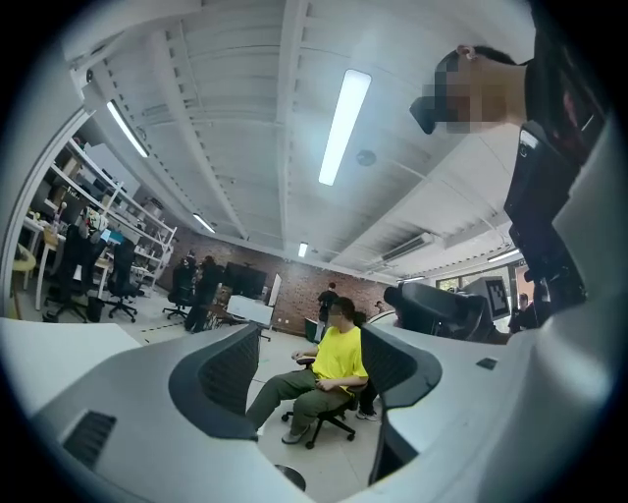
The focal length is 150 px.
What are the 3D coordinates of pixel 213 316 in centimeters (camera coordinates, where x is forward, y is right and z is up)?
(299.6, -240.6, -158.6)

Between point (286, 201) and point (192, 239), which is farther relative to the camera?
point (192, 239)

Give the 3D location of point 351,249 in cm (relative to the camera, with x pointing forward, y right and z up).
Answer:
(430.9, 111.3, 4.8)

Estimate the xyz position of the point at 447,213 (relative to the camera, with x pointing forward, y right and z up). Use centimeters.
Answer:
(205.7, 235.4, 65.1)

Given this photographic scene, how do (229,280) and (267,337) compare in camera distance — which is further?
(229,280)

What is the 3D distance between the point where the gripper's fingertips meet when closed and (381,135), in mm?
1929

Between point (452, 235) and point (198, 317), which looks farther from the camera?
point (452, 235)

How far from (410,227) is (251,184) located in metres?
3.25

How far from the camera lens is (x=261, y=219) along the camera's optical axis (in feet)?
12.53

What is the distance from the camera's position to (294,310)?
477.6cm

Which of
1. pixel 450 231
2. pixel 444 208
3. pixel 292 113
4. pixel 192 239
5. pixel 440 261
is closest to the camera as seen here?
pixel 292 113

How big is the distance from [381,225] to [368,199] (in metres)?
0.83

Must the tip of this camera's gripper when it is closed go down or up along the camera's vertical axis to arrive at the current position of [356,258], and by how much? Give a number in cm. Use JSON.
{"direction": "down", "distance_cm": 22.1}

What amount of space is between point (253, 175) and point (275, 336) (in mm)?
3975

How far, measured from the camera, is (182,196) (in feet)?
10.61

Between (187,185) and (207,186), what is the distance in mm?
710

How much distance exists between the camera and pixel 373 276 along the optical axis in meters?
5.54

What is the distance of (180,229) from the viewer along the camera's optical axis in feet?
15.86

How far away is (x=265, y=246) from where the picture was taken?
5.33m

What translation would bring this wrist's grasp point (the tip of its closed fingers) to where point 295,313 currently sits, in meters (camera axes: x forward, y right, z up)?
(4.635, -0.617, -2.068)

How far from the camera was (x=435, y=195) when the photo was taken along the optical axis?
1834 millimetres

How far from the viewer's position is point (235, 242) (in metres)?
5.07

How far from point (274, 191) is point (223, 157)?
107.6 centimetres

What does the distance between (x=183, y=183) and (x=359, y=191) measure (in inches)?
158.82

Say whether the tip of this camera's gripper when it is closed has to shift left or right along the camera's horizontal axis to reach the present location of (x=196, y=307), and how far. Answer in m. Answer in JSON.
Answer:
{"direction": "left", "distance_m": 2.174}

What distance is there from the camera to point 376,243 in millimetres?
3656

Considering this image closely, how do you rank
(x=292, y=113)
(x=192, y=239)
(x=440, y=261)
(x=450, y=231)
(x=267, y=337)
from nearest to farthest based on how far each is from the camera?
1. (x=292, y=113)
2. (x=450, y=231)
3. (x=267, y=337)
4. (x=440, y=261)
5. (x=192, y=239)
